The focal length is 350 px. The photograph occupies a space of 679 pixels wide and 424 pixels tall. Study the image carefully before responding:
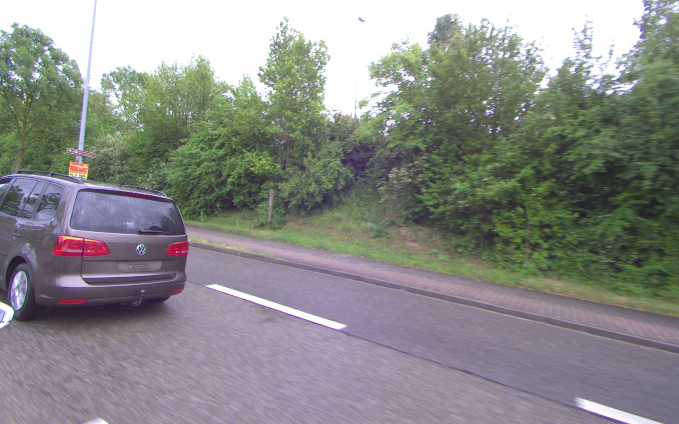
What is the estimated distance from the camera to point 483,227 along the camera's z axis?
11.5 m

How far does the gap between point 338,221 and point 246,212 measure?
546cm

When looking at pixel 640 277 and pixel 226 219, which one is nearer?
pixel 640 277

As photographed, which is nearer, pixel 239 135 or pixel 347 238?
pixel 347 238

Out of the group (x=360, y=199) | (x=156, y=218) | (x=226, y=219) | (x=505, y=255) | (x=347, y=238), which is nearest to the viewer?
(x=156, y=218)

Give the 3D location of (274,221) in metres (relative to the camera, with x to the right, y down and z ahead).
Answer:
(-2.98, 0.00, 15.71)

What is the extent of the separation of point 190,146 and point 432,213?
1283cm

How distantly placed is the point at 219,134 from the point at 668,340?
56.0 ft

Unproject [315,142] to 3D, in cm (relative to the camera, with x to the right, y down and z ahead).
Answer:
(-129, -387, 1772)

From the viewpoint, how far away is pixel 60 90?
631 inches

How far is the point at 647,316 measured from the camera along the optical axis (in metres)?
7.73

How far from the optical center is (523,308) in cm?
724

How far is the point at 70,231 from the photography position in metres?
3.48

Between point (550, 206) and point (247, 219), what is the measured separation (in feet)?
43.3

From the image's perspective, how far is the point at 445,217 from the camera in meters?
14.1

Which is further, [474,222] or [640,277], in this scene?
[474,222]

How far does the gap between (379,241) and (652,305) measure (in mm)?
8157

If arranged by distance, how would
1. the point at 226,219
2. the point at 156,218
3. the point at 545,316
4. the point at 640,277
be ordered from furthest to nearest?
the point at 226,219, the point at 640,277, the point at 545,316, the point at 156,218

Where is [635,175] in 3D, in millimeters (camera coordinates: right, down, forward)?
(7256, -1104, 8600)

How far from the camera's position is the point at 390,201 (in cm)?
1528

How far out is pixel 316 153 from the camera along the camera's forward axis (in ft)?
56.8

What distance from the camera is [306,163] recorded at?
629 inches

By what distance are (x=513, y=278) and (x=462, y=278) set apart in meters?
1.46
